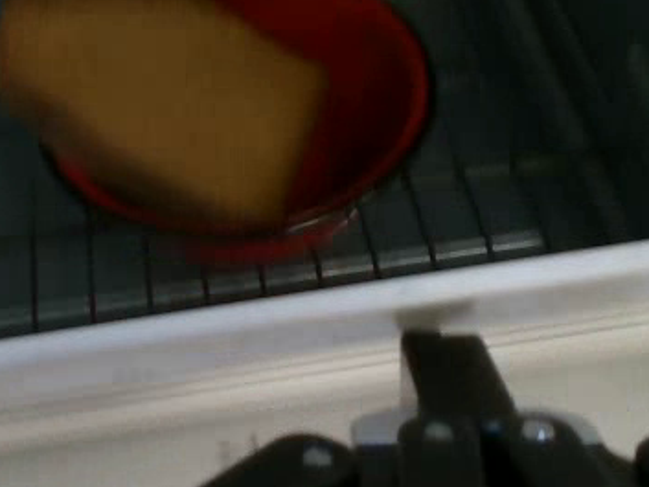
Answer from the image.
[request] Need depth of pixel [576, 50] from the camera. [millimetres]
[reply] Around 505 mm.
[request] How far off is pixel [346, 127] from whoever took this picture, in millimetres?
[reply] Its depth is about 463 mm.
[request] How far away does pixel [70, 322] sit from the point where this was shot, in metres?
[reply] Estimated at 0.453 m.
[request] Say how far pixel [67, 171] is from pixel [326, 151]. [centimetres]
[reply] About 10.9 cm apart.
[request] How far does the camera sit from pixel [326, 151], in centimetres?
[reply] I'd say 45.9 cm.
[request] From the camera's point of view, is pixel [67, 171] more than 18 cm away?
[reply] yes
